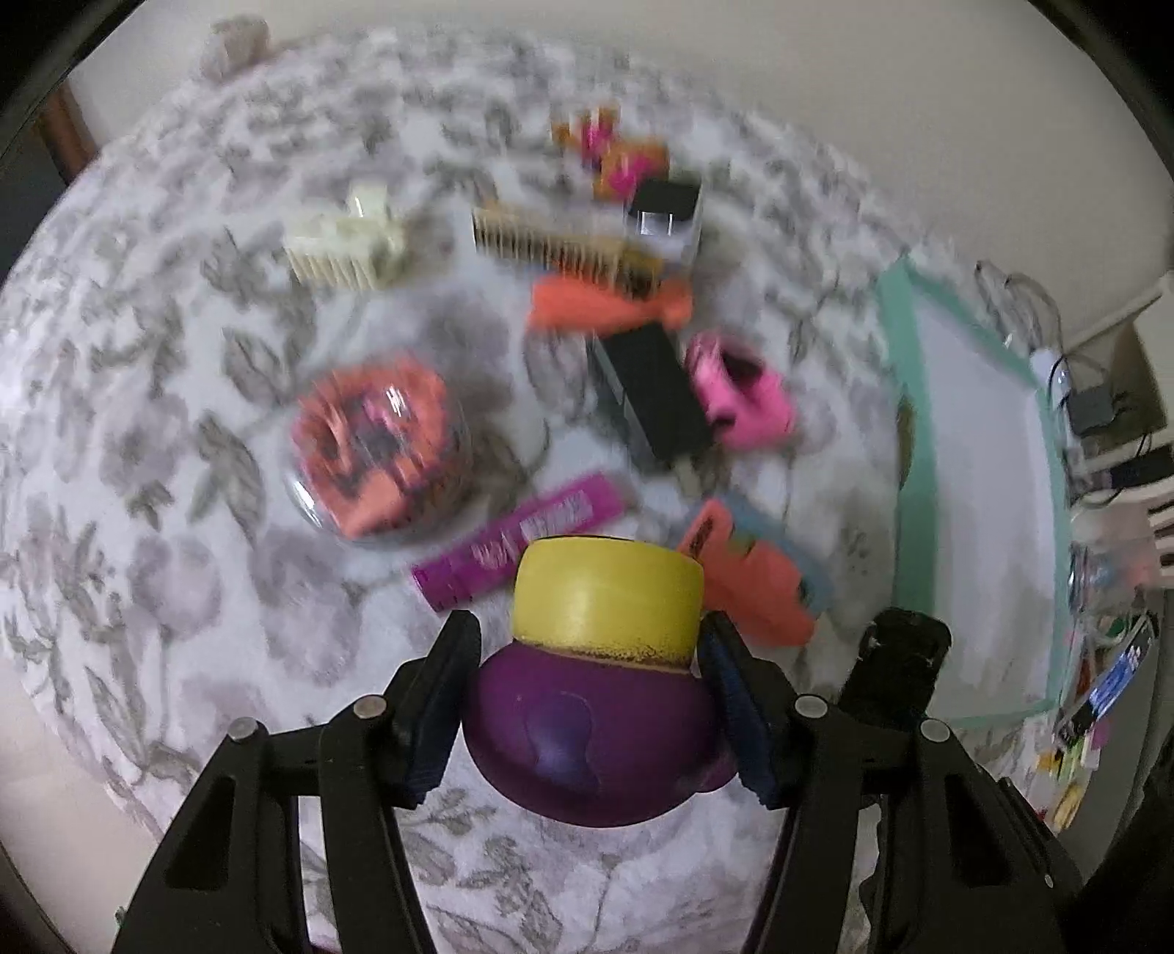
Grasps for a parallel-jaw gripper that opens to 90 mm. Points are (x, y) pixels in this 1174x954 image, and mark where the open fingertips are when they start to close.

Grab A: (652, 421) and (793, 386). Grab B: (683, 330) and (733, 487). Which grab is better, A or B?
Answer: B

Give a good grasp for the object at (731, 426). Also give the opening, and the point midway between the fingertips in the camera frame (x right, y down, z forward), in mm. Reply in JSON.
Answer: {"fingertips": [[671, 318], [733, 506]], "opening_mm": 86, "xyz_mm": [48, -41, 178]}

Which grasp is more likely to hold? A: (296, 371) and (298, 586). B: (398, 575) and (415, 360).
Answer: B

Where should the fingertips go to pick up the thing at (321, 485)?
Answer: [[295, 539], [477, 390]]

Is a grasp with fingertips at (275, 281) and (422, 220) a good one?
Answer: Yes

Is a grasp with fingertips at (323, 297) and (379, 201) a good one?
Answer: Yes

